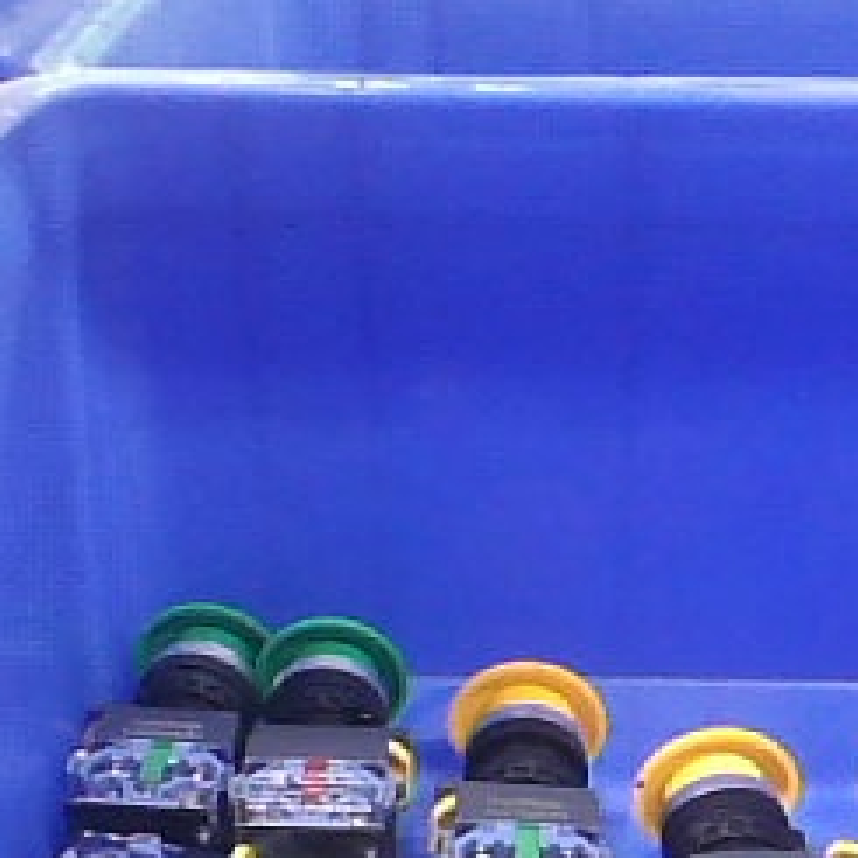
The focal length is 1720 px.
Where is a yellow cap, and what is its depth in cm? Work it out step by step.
Location: (705, 754)
Endpoints: (638, 790), (797, 760)
Apparent size = √((797 − 638)² + (790 − 760)²) = 162 px
Actual size ≈ 3.6 cm
Depth = focal length × actual size ÷ apparent size = 1720 × 3.6 ÷ 162 = 38.2 cm
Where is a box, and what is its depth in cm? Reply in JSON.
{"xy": [828, 414], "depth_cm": 42.7}
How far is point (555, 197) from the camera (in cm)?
39.8
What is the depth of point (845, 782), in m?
0.436
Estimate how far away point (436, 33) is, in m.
0.666
